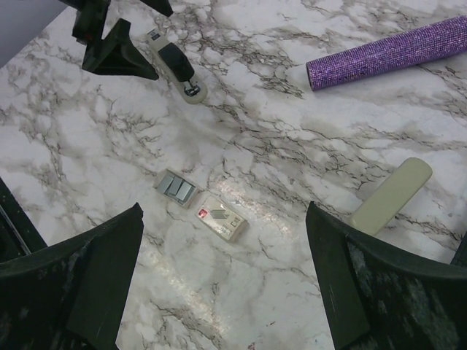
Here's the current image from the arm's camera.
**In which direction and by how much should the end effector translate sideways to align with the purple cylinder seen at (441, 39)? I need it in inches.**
right 9.6

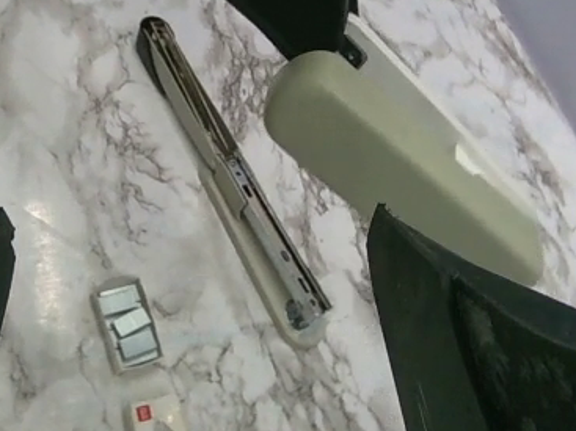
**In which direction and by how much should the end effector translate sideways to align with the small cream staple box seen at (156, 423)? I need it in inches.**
left 1.1

